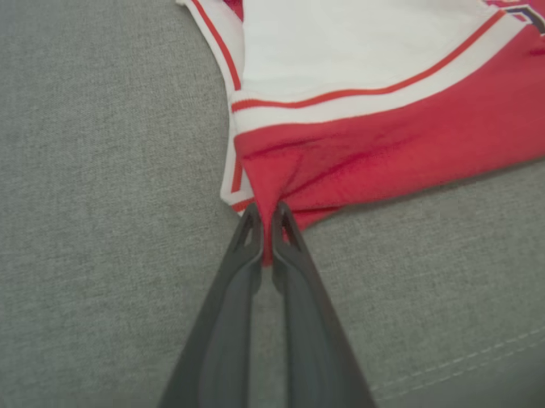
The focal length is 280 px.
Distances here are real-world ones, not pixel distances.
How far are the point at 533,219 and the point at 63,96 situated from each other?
0.24 meters

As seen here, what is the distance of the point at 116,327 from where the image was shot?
10.6 centimetres

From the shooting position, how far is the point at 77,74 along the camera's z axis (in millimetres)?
142

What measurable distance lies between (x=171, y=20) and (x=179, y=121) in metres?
0.08

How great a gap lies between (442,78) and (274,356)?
5.87 inches

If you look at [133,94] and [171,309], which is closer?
[171,309]

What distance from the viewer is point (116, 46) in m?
0.15

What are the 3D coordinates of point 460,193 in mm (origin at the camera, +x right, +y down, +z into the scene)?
(84, -5, 126)

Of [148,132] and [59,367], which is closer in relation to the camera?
[59,367]

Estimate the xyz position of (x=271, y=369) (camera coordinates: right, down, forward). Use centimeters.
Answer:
(-0.1, 6.4, 10.7)

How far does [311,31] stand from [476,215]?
0.12 metres

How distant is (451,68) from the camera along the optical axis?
13.7 centimetres

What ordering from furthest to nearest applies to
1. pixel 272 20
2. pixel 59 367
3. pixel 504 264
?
pixel 272 20 → pixel 504 264 → pixel 59 367

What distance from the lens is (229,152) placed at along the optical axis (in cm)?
12.5

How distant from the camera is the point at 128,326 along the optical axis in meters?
0.11

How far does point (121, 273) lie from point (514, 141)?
18.5cm

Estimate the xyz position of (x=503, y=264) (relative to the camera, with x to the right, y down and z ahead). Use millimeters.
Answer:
(100, 26, 122)

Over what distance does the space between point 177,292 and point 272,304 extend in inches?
1.51

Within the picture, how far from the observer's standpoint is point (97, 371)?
4.02 inches

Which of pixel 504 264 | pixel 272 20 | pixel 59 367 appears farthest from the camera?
pixel 272 20

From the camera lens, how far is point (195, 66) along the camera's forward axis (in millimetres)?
143

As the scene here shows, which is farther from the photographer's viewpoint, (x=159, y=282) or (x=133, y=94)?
(x=133, y=94)

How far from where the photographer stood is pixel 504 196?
0.13 metres
